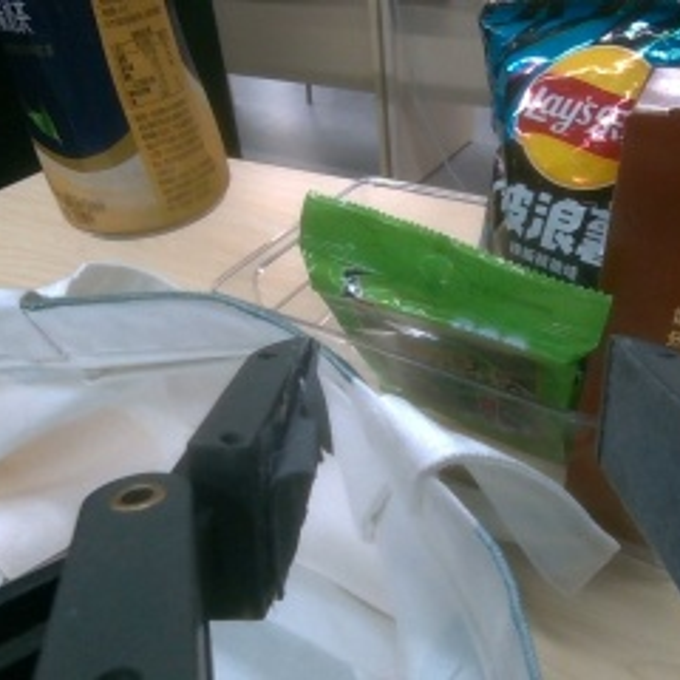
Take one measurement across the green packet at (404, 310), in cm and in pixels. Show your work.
Physical span ≈ 10.7 cm
Endpoints: (310, 275), (578, 375)
Span in pixels = √((578 − 310)² + (375 − 275)²) = 286 px
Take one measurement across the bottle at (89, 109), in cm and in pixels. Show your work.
Physical span ≈ 5.2 cm
Endpoints: (31, 130), (194, 73)
Span in pixels = √((194 − 31)² + (130 − 73)²) = 173 px
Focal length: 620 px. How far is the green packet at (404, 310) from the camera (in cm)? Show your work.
Depth = focal length × physical span ÷ span in pixels = 620 × 10.7 ÷ 286 = 23.2 cm
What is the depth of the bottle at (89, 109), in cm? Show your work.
Depth = focal length × physical span ÷ span in pixels = 620 × 5.2 ÷ 173 = 18.6 cm
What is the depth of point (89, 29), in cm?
16.7
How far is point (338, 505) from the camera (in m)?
0.28
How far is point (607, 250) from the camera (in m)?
0.19
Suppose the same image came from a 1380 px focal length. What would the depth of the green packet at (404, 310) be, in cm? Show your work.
Depth = focal length × physical span ÷ span in pixels = 1380 × 10.7 ÷ 286 = 51.6 cm
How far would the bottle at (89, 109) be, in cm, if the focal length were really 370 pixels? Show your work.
Depth = focal length × physical span ÷ span in pixels = 370 × 5.2 ÷ 173 = 11.1 cm
